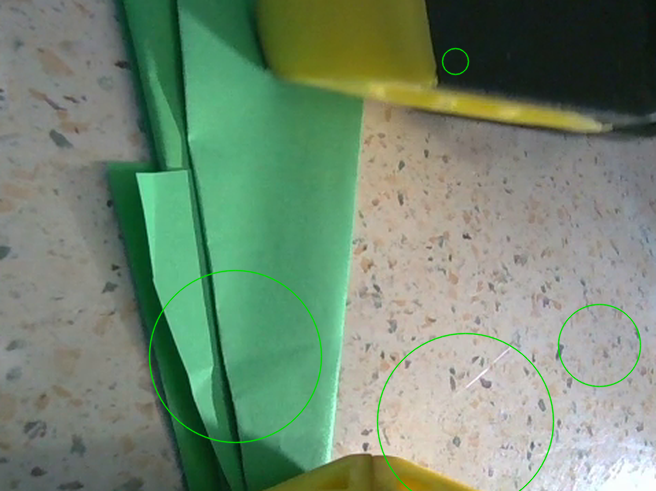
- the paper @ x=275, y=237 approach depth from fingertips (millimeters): 22
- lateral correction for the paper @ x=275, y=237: left
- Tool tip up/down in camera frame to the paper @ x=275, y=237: up
